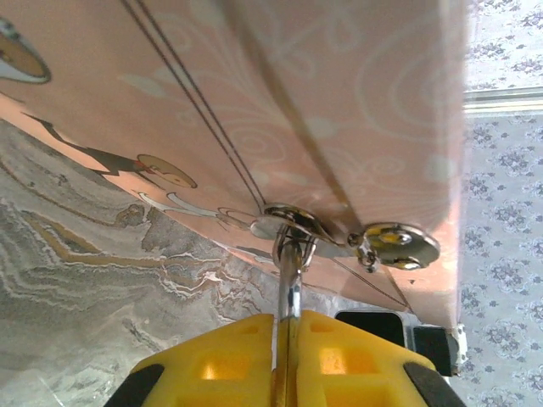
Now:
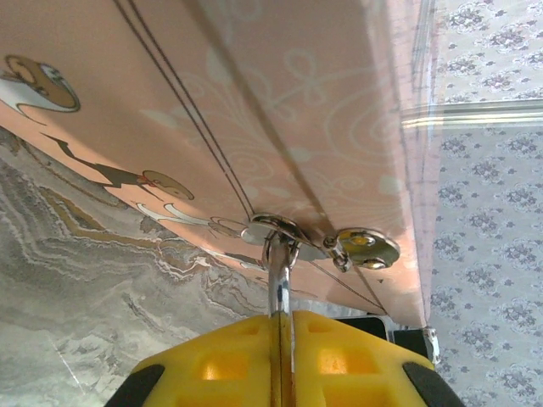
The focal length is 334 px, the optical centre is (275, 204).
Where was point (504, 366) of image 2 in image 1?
[532, 367]
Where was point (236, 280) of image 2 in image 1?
[249, 292]
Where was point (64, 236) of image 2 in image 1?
[54, 264]
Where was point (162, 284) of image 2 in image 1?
[168, 305]
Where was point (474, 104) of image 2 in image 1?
[502, 91]
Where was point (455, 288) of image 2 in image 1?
[479, 285]
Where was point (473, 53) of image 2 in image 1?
[501, 36]
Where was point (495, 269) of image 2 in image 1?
[523, 265]
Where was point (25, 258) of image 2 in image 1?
[7, 292]
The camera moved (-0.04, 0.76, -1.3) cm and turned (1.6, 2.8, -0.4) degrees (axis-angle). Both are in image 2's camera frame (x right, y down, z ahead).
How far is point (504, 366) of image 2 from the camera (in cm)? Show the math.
In image 1: (532, 367)
Lens distortion: small
Corrected for the turn = (532, 367) rotated by (-1.6, -2.8, 0.4) degrees = (509, 374)
Parallax in y = 374 - 366 = 8 px, too small to triangulate
Depth ≈ 59.3 cm
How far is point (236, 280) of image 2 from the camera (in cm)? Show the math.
In image 1: (249, 292)
Lens distortion: small
Corrected for the turn = (249, 292) rotated by (-1.6, -2.8, 0.4) degrees = (232, 302)
Parallax in y = 302 - 280 = 22 px
Pixels from centre = 302 - 204 = 98 px
Depth = (focal length · move down - pixels from centre · move ahead) / parallax = (334 · 0.76 - 98 · (-1.3)) / 22 = (253.84 - (-127.4)) / 22 = 381.24 / 22 = 17.3 cm
